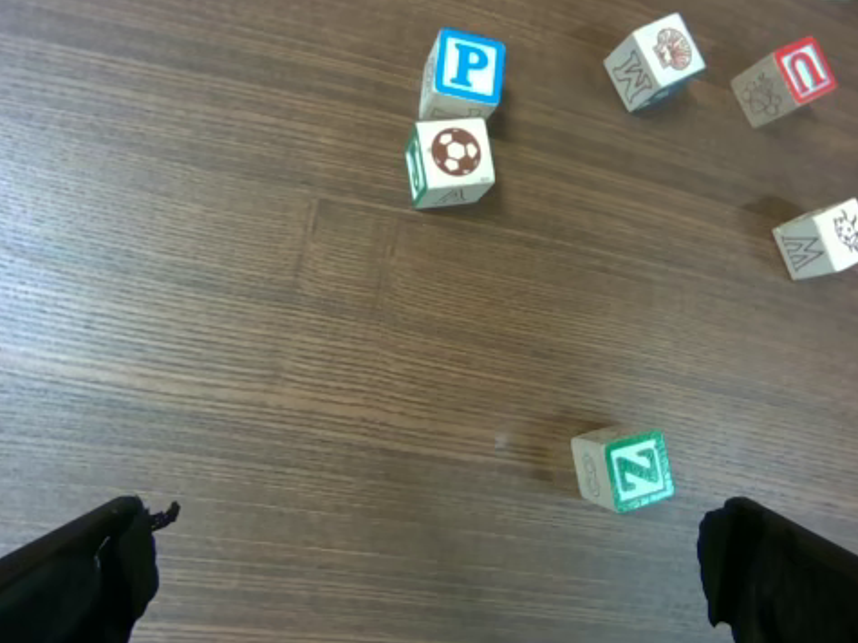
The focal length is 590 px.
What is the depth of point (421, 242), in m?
0.271
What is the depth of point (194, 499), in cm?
23.7
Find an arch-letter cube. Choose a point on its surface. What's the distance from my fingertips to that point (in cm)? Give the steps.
Where the fingertips would meet: pixel (431, 528), depth ≈ 9.5 cm
Arch-letter cube: pixel (463, 76), depth ≈ 25.1 cm
Ahead = object depth - fingertip depth = 25.1 - 9.5 = 15.6 cm
Right of the fingertips ≈ 1.2 cm
Down from the fingertips ≈ -13.9 cm
Straight-line distance = √(ahead² + right² + down²) = √(15.6² + 1.2² + (-13.9)²) = 20.9 cm
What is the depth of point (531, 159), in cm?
28.9
